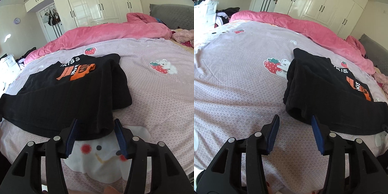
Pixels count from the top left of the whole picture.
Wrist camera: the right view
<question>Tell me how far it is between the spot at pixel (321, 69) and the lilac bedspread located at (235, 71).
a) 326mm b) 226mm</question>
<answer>b</answer>
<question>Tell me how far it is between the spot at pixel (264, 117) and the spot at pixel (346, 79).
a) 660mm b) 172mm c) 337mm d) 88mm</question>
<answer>c</answer>
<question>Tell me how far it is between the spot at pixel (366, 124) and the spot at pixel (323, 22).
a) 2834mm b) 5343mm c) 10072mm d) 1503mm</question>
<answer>a</answer>
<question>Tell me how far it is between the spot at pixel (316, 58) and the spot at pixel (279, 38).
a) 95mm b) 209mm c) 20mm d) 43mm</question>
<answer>b</answer>
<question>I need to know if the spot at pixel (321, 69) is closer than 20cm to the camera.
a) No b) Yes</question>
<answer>a</answer>
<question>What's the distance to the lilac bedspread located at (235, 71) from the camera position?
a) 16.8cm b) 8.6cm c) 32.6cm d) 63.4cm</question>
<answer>a</answer>
